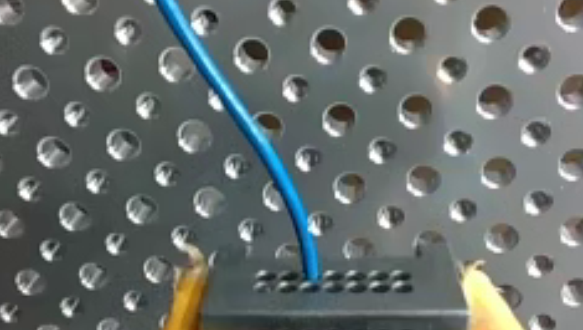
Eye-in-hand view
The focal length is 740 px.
### If I'm looking through this camera, how far away is the surface at (33, 286)? Round it. Reply in plain English.
9 inches, roughly.

### distance from camera to the surface at (432, 217)? Round it. Reply in plain English.
Depth: 8 inches.

### Estimate, in the real 3D scene, the distance from the surface at (107, 182) to the surface at (539, 145). Round it. Reply in plain English.
About 5 inches, straight-line.

### Checking: how far is the surface at (318, 55) from my camera right now? Round it. Reply in plain English.
Its depth is about 8 inches.

### Looking at this photo, what's the depth of the surface at (137, 261)? Round it. Reply in plain English.
Its depth is about 9 inches.

